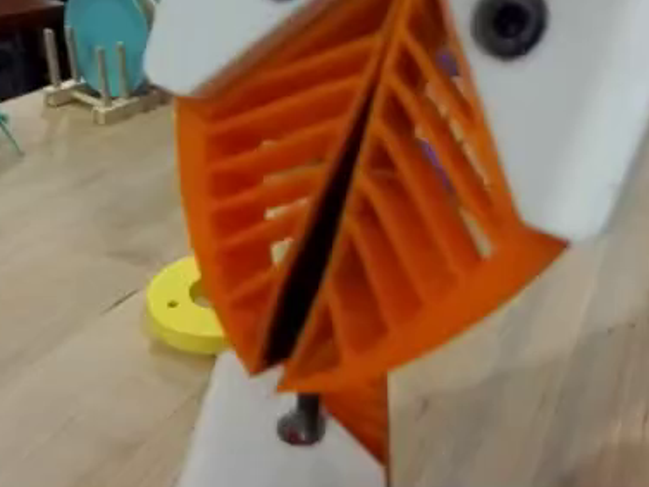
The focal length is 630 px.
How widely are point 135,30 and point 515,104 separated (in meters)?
0.624

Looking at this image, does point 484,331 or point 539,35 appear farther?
point 484,331

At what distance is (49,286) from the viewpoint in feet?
1.447

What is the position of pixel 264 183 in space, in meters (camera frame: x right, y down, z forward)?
(-0.014, -0.014, 0.149)

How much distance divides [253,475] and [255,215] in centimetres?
5.9

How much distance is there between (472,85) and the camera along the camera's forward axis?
0.368 ft

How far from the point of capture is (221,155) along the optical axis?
14.9 centimetres

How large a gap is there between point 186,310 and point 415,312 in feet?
0.980

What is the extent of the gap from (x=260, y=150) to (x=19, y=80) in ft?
5.861

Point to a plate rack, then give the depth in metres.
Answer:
[105, 110], 0.653 metres

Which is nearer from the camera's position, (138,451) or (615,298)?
(138,451)

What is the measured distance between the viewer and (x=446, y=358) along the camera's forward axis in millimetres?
402

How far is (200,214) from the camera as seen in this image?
0.495 feet

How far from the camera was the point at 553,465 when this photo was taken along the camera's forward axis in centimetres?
33.5

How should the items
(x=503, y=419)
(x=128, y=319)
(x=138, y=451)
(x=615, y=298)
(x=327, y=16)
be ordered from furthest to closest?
(x=615, y=298)
(x=128, y=319)
(x=503, y=419)
(x=138, y=451)
(x=327, y=16)

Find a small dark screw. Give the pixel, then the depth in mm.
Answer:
[298,420], 132 mm

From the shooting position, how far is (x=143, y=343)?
0.400 metres

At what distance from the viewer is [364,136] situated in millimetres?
134

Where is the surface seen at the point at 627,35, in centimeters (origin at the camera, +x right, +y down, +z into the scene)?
(4.7, -3.2, 9.5)
